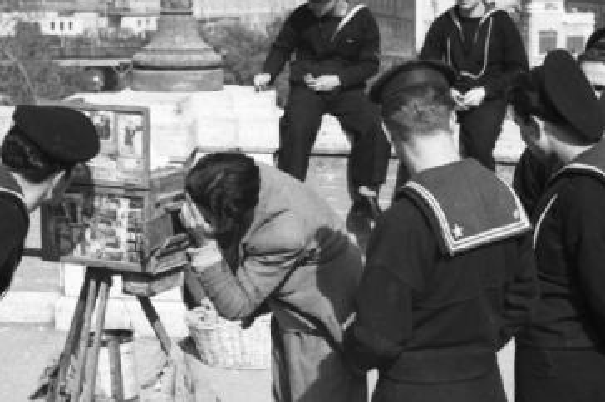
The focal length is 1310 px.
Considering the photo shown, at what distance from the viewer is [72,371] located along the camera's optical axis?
5013 mm

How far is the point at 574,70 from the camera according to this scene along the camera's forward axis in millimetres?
4063

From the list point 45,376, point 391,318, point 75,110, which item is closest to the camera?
point 391,318

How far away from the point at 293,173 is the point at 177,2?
4.24 feet

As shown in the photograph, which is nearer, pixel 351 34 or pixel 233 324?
pixel 233 324

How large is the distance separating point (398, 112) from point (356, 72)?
392 cm

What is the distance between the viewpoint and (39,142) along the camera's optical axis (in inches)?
159

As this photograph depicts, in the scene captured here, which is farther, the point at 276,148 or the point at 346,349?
the point at 276,148

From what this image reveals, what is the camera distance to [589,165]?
3980 millimetres

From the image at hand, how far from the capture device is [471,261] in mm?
3630

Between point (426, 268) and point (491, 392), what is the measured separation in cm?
47

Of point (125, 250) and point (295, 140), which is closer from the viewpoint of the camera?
point (125, 250)

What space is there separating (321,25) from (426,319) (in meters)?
4.14

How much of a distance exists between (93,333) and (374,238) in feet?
5.81

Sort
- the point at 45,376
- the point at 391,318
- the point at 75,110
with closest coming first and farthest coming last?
1. the point at 391,318
2. the point at 75,110
3. the point at 45,376

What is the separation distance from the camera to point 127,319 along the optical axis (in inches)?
299

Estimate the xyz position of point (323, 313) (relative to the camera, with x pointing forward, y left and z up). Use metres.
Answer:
(4.31, -0.07, -0.37)

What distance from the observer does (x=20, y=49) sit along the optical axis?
21.9 metres

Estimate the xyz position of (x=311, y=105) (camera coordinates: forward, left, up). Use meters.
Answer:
(7.73, -0.05, 0.57)

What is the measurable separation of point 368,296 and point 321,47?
4114 mm

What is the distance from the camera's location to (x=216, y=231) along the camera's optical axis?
13.5 feet

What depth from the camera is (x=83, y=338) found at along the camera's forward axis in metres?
4.96

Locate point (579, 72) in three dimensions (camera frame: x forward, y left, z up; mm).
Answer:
(4063, -865, 402)
